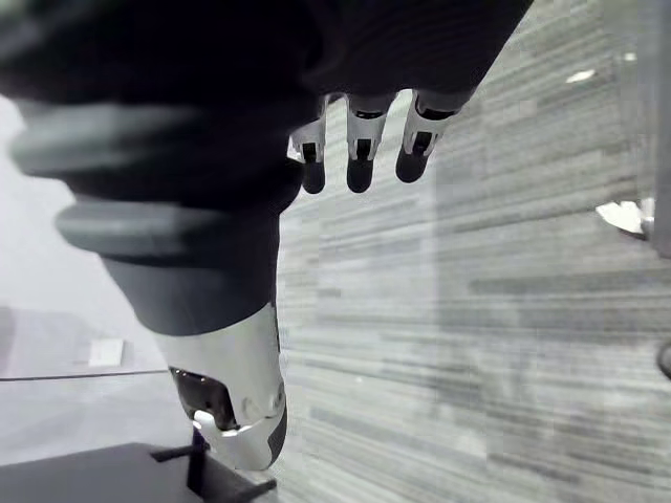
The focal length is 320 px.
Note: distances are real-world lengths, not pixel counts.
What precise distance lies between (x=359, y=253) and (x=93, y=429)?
94.7 cm

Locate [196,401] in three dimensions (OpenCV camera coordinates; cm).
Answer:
(-2.6, 2.8, 6.3)

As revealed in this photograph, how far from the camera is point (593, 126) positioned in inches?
20.22

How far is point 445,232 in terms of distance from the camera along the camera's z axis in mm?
659

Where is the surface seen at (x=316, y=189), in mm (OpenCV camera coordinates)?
(-6, -39, 170)

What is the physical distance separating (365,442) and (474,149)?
671 mm

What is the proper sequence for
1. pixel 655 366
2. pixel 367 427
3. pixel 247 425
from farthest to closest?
pixel 367 427
pixel 655 366
pixel 247 425

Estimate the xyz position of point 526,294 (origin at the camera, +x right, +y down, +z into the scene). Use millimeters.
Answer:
(338, 55, 537)

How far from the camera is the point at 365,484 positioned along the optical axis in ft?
2.253

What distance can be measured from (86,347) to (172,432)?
1.337 ft

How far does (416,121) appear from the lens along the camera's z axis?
13.3 cm

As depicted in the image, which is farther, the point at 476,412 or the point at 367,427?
the point at 367,427

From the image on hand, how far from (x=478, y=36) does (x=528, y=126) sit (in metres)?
0.651

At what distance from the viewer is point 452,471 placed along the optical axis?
0.568 meters

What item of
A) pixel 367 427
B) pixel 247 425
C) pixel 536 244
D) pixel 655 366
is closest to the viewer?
pixel 247 425

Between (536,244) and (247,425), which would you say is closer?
(247,425)

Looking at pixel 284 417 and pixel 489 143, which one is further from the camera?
pixel 489 143

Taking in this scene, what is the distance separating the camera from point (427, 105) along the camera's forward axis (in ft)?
0.374

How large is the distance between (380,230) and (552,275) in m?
0.367

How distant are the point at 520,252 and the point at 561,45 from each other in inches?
15.04

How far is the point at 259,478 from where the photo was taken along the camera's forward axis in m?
0.914

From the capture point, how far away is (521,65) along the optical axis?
0.608 meters

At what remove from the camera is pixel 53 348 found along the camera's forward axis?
899 mm
